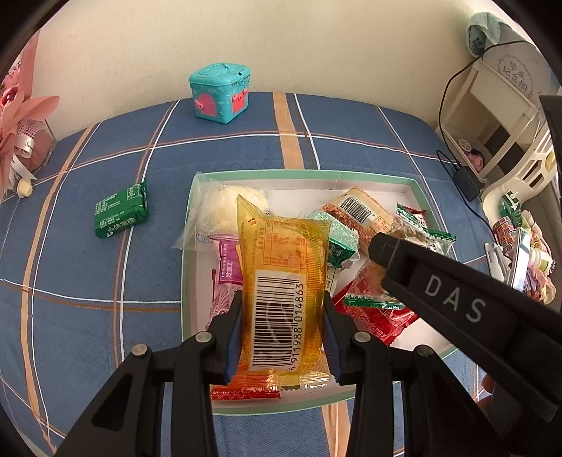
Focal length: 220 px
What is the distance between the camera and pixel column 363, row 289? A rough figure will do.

approx. 146 millimetres

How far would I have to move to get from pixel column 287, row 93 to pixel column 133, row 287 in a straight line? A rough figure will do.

approx. 431 millimetres

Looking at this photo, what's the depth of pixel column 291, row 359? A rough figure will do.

approx. 93 millimetres

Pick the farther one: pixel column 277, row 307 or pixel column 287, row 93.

pixel column 287, row 93

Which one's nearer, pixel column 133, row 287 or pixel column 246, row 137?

pixel column 133, row 287

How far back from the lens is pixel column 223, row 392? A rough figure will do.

approx. 148 millimetres

